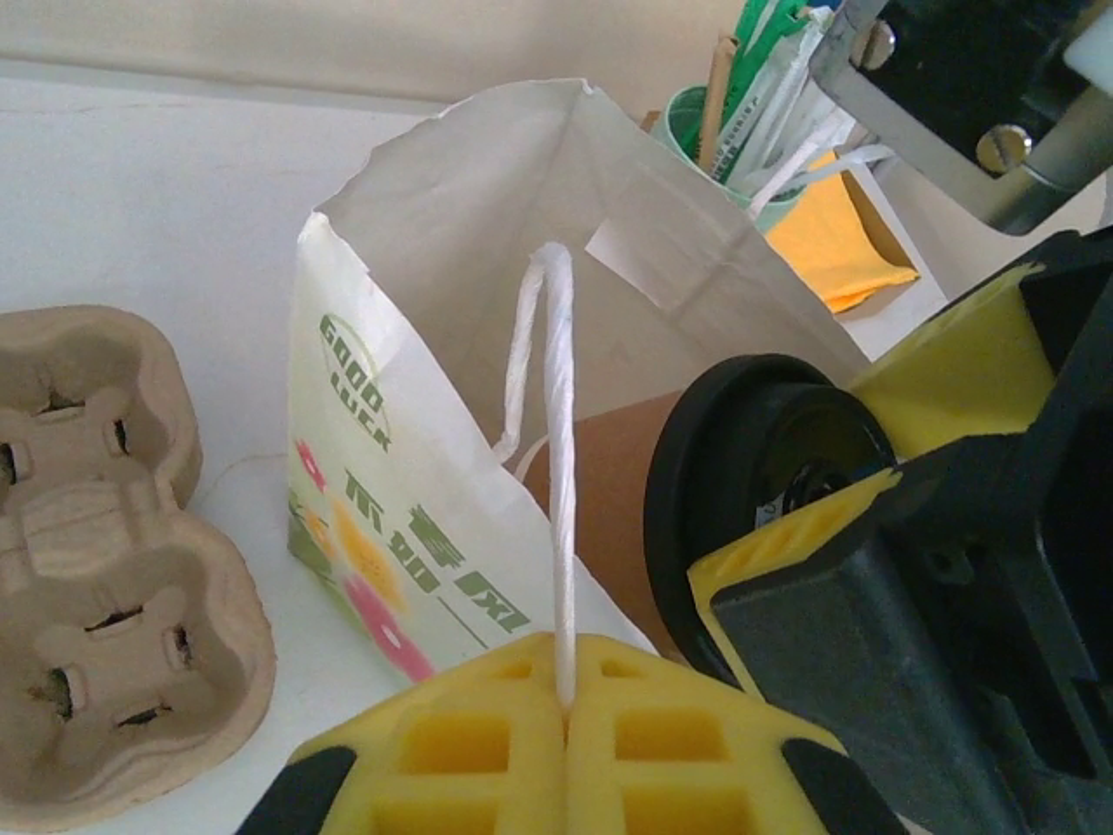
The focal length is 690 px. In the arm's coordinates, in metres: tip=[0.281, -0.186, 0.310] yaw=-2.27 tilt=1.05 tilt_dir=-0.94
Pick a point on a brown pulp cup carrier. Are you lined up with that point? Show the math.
Brown pulp cup carrier: at (136, 647)
Where the gripper would land if it went straight down: (341, 786)
Offset right in the image: about -0.098 m
Offset up in the image: about 0.050 m
Image right, in the arm's axes = (cos(yaw), sin(yaw)) = (cos(-2.27), sin(-2.27)) = (-0.644, -0.765)
Image up, in the arm's axes = (-sin(yaw), cos(yaw)) = (0.765, -0.644)
Move = offset right * image right + offset up * image up = -0.098 * (-0.644, -0.765) + 0.050 * (0.765, -0.644) = (0.101, 0.043) m
Goal = tip + move = (0.281, -0.186) + (0.101, 0.043) = (0.382, -0.143) m
Distance to move = sqrt(0.101^2 + 0.043^2) = 0.110 m
Lined up (within 0.02 m)? 0.110 >= 0.02, so no
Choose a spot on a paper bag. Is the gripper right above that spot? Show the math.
Paper bag: at (426, 540)
Where the gripper would land if it went straight down: (341, 786)
Offset right in the image: about -0.007 m, after correcting for the viewing angle (in raw pixels, the point is right of the landing spot)
Offset up in the image: about 0.047 m
Image right, in the arm's axes = (cos(yaw), sin(yaw)) = (cos(-2.27), sin(-2.27)) = (-0.644, -0.765)
Image up, in the arm's axes = (-sin(yaw), cos(yaw)) = (0.765, -0.644)
Move = offset right * image right + offset up * image up = -0.007 * (-0.644, -0.765) + 0.047 * (0.765, -0.644) = (0.040, -0.025) m
Goal = tip + move = (0.281, -0.186) + (0.040, -0.025) = (0.321, -0.211) m
Distance to move = sqrt(0.040^2 + (-0.025)^2) = 0.047 m
Lined up (within 0.02 m)? 0.047 >= 0.02, so no
